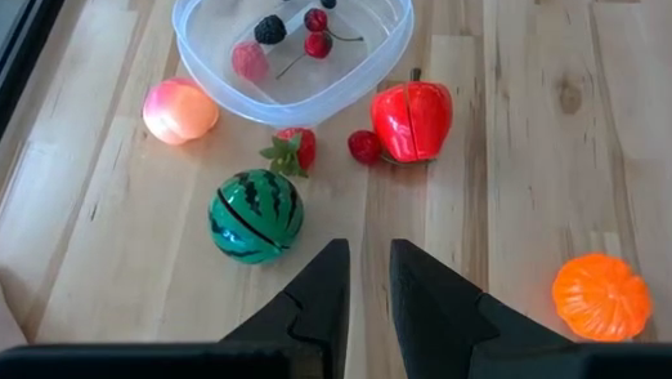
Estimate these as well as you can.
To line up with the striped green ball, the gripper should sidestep left.
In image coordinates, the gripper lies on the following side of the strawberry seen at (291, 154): right.
